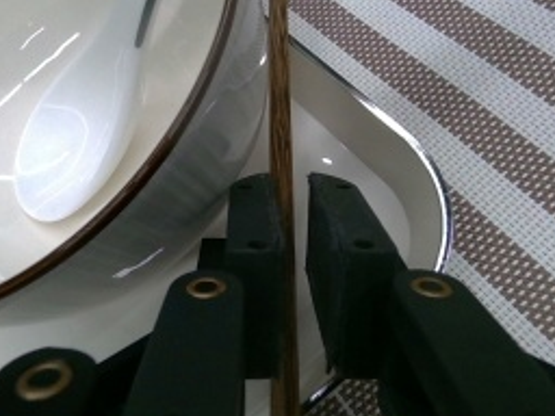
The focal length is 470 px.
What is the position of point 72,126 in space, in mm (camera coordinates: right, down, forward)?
(-58, -23, 128)

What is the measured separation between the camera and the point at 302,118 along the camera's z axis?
143mm

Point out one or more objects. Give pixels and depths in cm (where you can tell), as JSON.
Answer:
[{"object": "dark wooden chopstick", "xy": [278, 59]}, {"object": "white plate", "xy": [389, 165], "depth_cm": 12.7}, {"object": "white spoon", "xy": [70, 124], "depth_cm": 12.8}]

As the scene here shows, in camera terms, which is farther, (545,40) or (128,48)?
(545,40)

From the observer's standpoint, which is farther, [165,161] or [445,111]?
[445,111]

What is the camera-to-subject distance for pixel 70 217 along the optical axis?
131 mm

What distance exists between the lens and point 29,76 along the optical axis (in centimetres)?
13.3

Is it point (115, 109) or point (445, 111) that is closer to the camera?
point (115, 109)

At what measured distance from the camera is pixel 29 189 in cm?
13.2

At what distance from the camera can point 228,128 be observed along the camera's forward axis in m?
0.084

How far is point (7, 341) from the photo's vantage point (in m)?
0.145

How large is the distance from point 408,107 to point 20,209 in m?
0.117

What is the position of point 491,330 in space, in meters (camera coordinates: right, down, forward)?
(0.027, 0.016, 0.063)

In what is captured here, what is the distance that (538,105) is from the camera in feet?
0.425

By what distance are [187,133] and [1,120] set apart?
91 mm

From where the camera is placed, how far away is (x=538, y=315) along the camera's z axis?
0.377 feet

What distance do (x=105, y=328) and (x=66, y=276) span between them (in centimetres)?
7.1

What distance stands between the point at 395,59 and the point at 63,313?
115 millimetres
